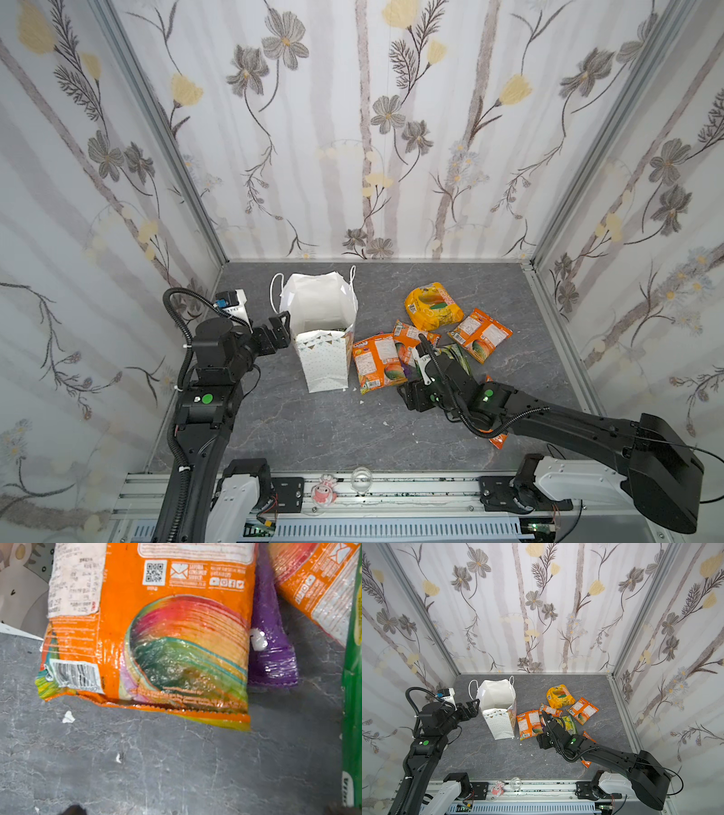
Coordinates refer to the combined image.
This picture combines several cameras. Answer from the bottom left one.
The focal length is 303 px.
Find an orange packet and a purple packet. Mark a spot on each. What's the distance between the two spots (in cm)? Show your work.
Orange packet: pixel (156, 579), depth ~ 15.0 cm
Purple packet: pixel (269, 652), depth ~ 15.2 cm
Offset in the image plane ~ 6.6 cm
Depth offset = 15.2 - 15.0 = 0.2 cm
Straight-line distance = sqrt(offset in the image plane**2 + depth offset**2) = sqrt(6.6**2 + 0.2**2) = 6.6 cm
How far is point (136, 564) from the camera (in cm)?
15.3
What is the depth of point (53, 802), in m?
0.20
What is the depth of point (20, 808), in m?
0.21
